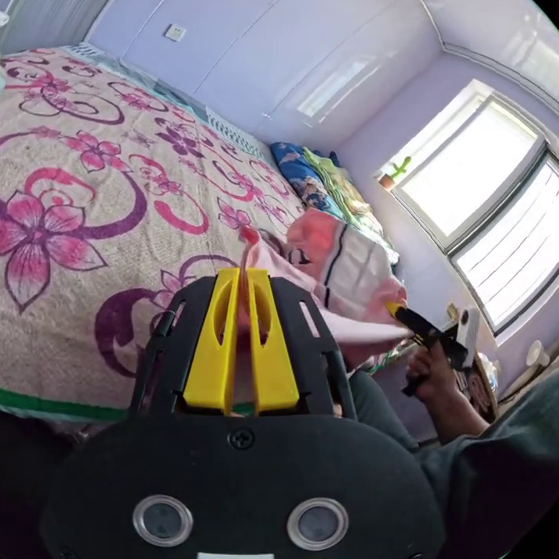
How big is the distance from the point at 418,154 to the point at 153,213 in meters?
1.924

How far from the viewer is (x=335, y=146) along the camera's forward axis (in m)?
1.749

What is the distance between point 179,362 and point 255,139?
172.4cm

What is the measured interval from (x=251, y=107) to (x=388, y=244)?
130.6 centimetres

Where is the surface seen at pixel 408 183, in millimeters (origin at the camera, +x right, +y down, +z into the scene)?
(987, -688, 1407)

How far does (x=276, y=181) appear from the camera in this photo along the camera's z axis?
100.9cm

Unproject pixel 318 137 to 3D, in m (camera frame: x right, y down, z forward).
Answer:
(0.371, -1.190, 1.630)

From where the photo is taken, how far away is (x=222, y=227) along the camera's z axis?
0.381m

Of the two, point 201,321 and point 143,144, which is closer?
point 201,321

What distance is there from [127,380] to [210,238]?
0.798 feet

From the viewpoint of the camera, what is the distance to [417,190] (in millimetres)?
1364

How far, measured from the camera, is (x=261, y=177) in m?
0.844

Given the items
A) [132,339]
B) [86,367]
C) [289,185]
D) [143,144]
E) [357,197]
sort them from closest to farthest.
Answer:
[86,367]
[132,339]
[143,144]
[289,185]
[357,197]

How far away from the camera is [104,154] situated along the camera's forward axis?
243 millimetres

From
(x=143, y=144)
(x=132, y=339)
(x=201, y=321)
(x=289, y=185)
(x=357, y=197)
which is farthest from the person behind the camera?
(x=357, y=197)

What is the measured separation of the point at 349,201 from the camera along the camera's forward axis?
114.9cm

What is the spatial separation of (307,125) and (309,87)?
313 millimetres

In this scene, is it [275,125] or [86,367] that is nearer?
[86,367]

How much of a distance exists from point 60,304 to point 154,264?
112mm

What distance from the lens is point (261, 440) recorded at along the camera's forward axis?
47mm

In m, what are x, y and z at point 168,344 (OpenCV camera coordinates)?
(-0.041, 0.025, 0.073)

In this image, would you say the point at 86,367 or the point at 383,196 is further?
the point at 383,196

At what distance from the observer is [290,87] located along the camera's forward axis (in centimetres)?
119.6
